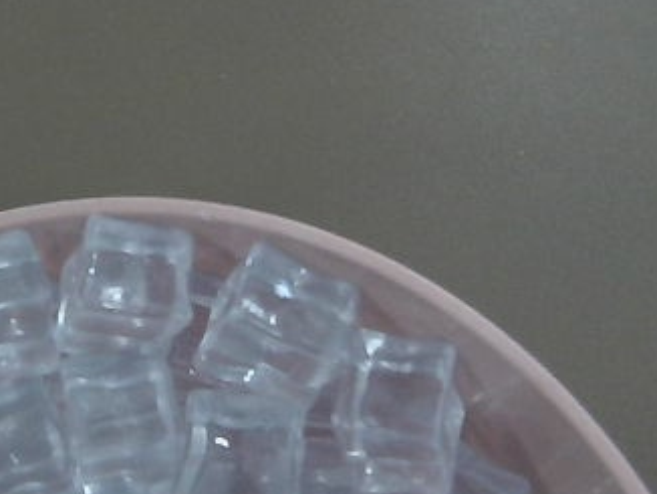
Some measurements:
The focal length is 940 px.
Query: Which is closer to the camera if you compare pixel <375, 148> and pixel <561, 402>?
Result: Closer: pixel <561, 402>
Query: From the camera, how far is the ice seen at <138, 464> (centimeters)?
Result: Estimated at 17 cm.
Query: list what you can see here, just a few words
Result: clear cubes, pinkish round container, grey-brown surface
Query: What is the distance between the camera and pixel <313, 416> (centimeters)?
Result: Roughly 18 cm.
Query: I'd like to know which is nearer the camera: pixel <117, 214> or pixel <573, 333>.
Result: Pixel <117, 214>.
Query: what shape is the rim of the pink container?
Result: it's curved, like part of a circle.
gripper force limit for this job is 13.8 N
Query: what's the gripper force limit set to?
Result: the gripper force limit is 13.8 N.
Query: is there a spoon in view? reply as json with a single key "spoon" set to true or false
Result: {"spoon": false}
